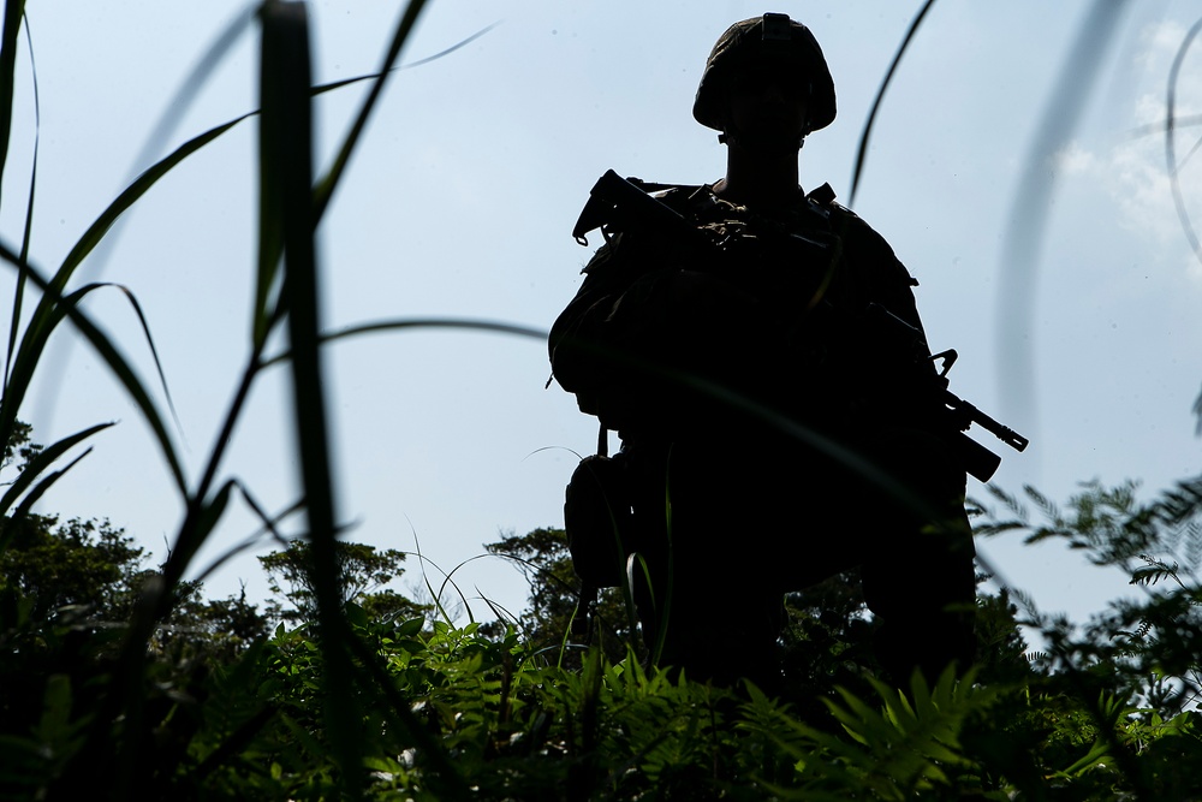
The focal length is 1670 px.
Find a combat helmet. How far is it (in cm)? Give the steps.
Location: (760, 48)
Endpoints: (702, 73), (825, 60)
Span in pixels = √((825 − 702)² + (73 − 60)²) = 124 px
Physical span ≈ 21.9 cm
Depth = focal length × physical span ÷ span in pixels = 1670 × 21.9 ÷ 124 = 294.9 cm
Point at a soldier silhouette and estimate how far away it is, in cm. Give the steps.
Location: (766, 393)
Endpoints: (718, 42), (775, 682)
Span in pixels = √((775 − 718)² + (682 − 42)²) = 643 px
Physical span ≈ 103.0 cm
Depth = focal length × physical span ÷ span in pixels = 1670 × 103.0 ÷ 643 = 267.5 cm
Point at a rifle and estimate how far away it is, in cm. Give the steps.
Location: (662, 217)
Endpoints: (594, 188), (1023, 447)
Span in pixels = √((1023 − 594)² + (447 − 188)²) = 501 px
Physical span ≈ 82.5 cm
Depth = focal length × physical span ÷ span in pixels = 1670 × 82.5 ÷ 501 = 275.0 cm
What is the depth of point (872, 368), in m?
2.73
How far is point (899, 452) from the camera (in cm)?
247.3
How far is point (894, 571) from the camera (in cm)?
247.8
